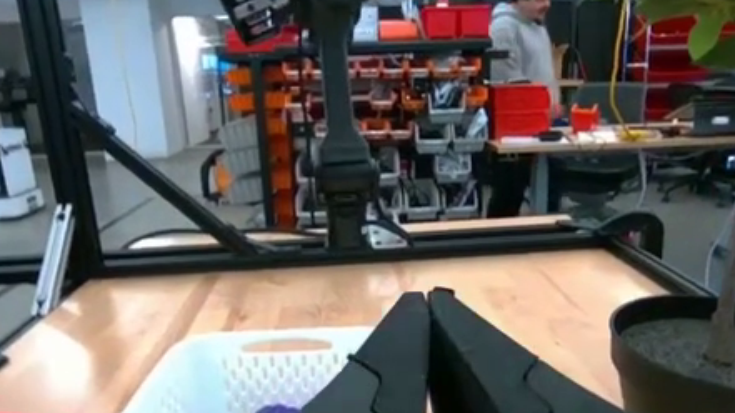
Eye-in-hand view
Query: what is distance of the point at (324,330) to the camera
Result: It's 37.1 centimeters away.
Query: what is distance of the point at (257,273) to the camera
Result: It's 72.3 centimeters away.
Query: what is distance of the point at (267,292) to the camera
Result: It's 65.8 centimeters away.
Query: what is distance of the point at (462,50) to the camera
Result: It's 214.6 centimeters away.
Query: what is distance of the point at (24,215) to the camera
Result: It's 371.5 centimeters away.
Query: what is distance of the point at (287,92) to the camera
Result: It's 247.0 centimeters away.
